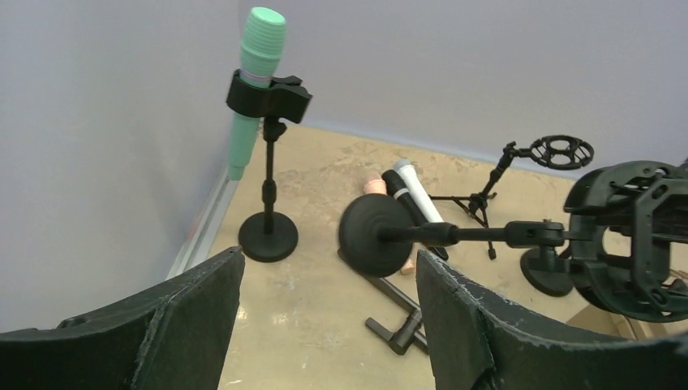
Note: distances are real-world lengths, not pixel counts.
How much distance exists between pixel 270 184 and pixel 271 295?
0.19 metres

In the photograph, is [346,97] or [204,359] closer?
[204,359]

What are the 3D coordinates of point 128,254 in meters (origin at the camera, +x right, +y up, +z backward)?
(-0.312, -0.080, -0.489)

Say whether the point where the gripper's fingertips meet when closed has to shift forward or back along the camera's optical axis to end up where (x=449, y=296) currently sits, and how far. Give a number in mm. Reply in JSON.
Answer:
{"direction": "back", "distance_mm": 47}

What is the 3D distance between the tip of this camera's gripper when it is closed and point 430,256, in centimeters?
4.2

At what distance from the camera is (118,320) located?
7.2 centimetres

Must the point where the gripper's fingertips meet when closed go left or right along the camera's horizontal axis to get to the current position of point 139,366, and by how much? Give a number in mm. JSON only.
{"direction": "left", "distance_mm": 36}

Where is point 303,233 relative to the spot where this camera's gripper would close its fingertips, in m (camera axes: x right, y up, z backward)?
(-0.082, -0.044, -0.530)

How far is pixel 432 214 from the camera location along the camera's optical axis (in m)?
0.73

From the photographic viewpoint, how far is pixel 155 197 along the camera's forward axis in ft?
1.75

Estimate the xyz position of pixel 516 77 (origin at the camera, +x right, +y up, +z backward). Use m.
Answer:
(0.383, 0.276, -0.795)

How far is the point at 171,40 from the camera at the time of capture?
1.640 ft

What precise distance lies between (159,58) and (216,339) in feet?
1.60

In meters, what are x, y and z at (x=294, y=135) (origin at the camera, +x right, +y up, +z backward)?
(-0.136, 0.157, -0.872)

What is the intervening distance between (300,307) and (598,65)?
0.81m

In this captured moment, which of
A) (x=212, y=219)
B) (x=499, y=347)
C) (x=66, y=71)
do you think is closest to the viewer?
(x=499, y=347)

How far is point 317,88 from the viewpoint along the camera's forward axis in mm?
856

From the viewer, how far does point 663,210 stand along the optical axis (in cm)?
22.4

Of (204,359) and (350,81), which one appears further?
(350,81)

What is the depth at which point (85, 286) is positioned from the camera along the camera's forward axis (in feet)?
1.34

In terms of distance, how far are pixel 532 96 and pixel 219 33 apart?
0.71 m

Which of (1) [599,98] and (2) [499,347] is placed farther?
(1) [599,98]

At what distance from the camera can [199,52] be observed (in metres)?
0.59

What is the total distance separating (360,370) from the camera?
0.53 meters

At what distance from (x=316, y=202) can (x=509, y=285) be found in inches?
16.59

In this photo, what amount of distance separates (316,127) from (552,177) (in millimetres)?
656

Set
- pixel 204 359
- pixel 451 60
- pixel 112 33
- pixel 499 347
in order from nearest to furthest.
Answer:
pixel 499 347 < pixel 204 359 < pixel 112 33 < pixel 451 60
